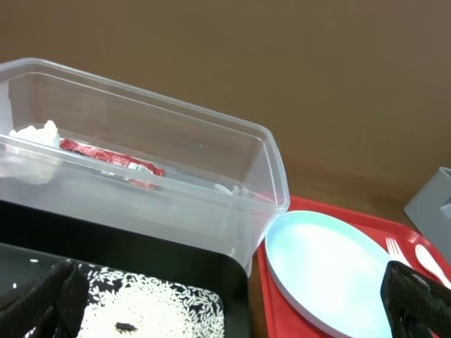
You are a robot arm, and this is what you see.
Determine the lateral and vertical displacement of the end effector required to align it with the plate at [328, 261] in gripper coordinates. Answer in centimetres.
To center the plate at [328, 261] on the tool axis, the gripper moves 11.3cm to the right and 19.7cm down.
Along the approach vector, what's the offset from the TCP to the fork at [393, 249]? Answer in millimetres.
That'd be 273mm.
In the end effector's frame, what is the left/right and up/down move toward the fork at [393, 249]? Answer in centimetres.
In the gripper's own frame, pointing the fingers straight at the fork at [393, 249] calls for a shift of 22.6cm to the right and 22.5cm down.
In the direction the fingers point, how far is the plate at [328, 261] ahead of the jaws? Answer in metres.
Around 0.217m to go.
